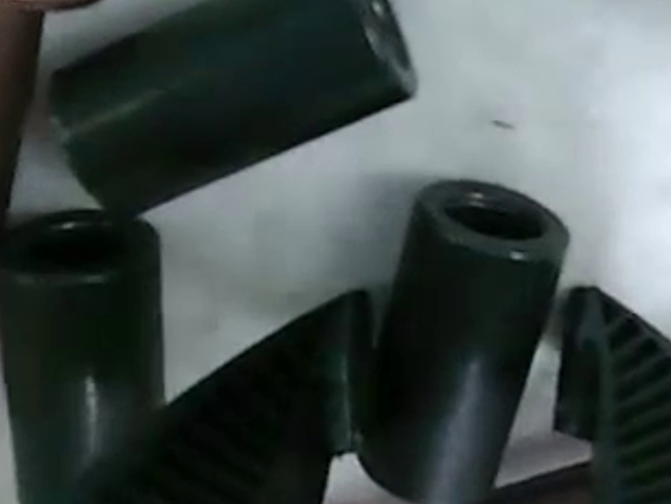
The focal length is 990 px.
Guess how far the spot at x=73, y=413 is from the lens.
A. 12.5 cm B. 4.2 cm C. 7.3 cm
A

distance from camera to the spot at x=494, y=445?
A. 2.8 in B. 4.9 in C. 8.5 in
B

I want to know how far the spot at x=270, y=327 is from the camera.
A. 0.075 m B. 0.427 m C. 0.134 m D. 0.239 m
C

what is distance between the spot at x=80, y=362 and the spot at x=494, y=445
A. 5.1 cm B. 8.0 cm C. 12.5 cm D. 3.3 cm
A

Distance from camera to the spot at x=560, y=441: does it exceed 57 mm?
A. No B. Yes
B

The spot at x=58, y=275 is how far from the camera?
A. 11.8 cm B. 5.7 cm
A

